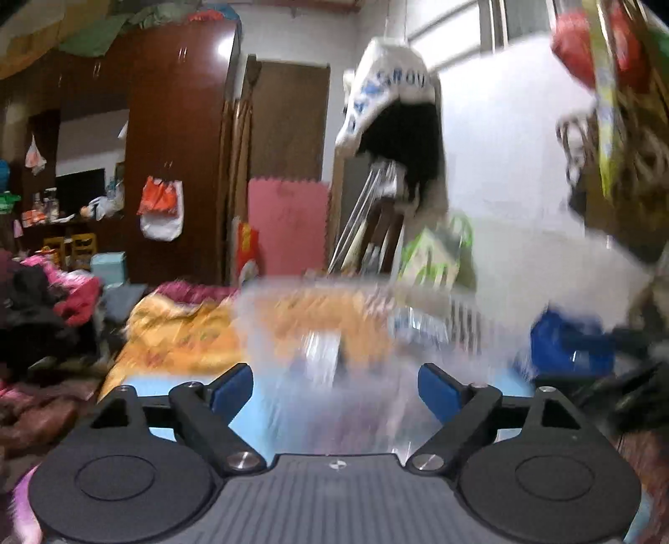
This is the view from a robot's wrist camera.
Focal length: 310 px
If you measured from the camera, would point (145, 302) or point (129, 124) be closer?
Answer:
point (145, 302)
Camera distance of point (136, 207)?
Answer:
6.4 feet
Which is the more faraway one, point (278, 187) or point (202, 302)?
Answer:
point (278, 187)
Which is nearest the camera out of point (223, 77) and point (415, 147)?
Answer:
point (415, 147)
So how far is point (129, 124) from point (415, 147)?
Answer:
6.8 feet
